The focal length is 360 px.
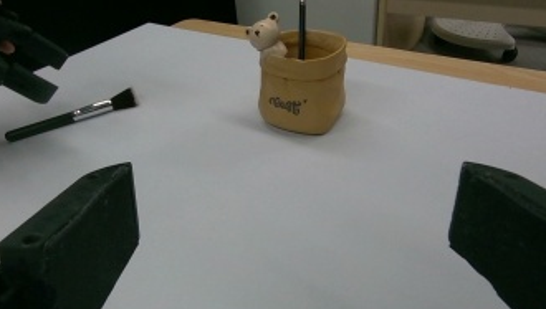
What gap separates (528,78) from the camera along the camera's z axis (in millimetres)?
427

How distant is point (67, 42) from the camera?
4.239ft

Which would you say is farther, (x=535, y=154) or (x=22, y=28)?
(x=22, y=28)

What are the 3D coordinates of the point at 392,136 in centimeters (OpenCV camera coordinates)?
(10.8, -1.6, 33.0)

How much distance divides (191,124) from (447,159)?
0.811 ft

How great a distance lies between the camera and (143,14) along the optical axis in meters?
1.51

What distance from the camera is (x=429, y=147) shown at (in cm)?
31.3

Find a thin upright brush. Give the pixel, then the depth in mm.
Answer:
(303,10), 346 mm

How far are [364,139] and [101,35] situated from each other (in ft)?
4.55

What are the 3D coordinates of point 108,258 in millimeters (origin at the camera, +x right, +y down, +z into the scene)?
(-36, 23, 76)

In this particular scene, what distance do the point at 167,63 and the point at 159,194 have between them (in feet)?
0.92

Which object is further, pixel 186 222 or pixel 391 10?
pixel 391 10

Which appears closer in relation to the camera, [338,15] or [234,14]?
[338,15]

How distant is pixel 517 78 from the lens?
429 millimetres

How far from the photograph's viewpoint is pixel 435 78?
407 mm

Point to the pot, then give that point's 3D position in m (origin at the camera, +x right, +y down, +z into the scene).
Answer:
(303, 81), at (0.026, -0.062, 0.307)

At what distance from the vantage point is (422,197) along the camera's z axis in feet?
0.88

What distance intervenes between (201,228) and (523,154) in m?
0.26

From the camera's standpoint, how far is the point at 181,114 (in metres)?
0.40
